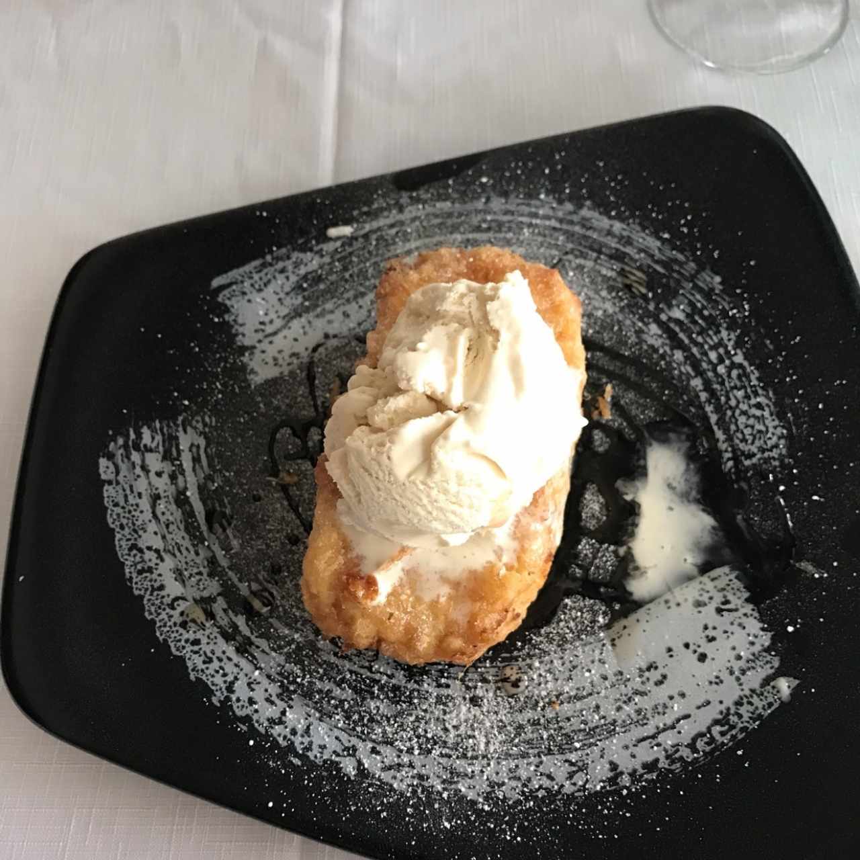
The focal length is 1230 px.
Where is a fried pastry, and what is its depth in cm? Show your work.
Pixel: (449, 457)
Edges: (394, 656), (504, 250)
Apparent span = sqrt((504 - 394)^2 + (656 - 250)^2) = 421 px
Physical span: about 12.1 cm
Distance from the camera = focal length * physical span / apparent span = 1230 * 12.1 / 421 = 35.4 cm
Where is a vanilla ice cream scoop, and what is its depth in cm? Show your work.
Pixel: (454, 416)
Edges: (369, 530), (534, 306)
Apparent span = sqrt((534 - 369)^2 + (530 - 306)^2) = 278 px
Physical span: about 7.7 cm
Distance from the camera = focal length * physical span / apparent span = 1230 * 7.7 / 278 = 34.1 cm
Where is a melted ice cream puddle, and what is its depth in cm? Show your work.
Pixel: (668, 522)
Edges: (663, 592), (675, 438)
Apparent span = sqrt((675 - 663)^2 + (592 - 438)^2) = 154 px
Physical span: about 5.0 cm
Distance from the camera = focal length * physical span / apparent span = 1230 * 5.0 / 154 = 39.9 cm
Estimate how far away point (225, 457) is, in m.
0.410
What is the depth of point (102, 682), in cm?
37.9
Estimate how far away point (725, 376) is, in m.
0.408
